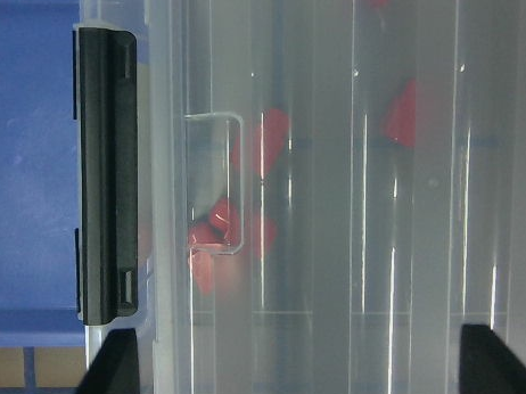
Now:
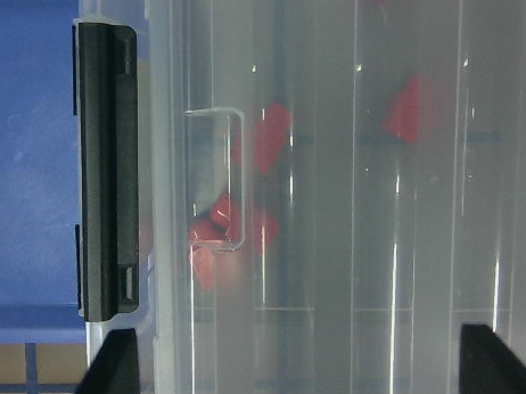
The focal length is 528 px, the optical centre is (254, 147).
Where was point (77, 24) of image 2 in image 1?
[78, 29]
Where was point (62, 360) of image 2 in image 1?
[60, 364]
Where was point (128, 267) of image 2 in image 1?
[127, 270]
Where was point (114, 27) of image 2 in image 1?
[114, 33]
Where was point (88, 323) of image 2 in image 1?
[87, 327]
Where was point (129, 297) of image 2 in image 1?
[128, 301]
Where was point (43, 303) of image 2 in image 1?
[42, 307]
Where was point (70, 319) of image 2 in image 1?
[69, 323]
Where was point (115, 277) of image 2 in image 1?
[114, 280]
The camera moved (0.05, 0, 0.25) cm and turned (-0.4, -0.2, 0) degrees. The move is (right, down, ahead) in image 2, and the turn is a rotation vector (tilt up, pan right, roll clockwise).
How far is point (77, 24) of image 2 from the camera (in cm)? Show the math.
Same point in image 1: (78, 29)
Lens distortion: small
With the camera's turn undone = (78, 29) rotated by (0.4, 0.2, 0) degrees = (80, 25)
Parallax in x = 80 − 77 = 3 px, too small to triangulate
Estimated depth ≈ 30.3 cm
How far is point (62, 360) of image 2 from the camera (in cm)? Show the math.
Same point in image 1: (60, 364)
Lens distortion: small
With the camera's turn undone = (60, 364) rotated by (0.4, 0.2, 0) degrees = (63, 359)
Parallax in x = 63 − 62 = 1 px, too small to triangulate
Estimated depth ≈ 50.3 cm
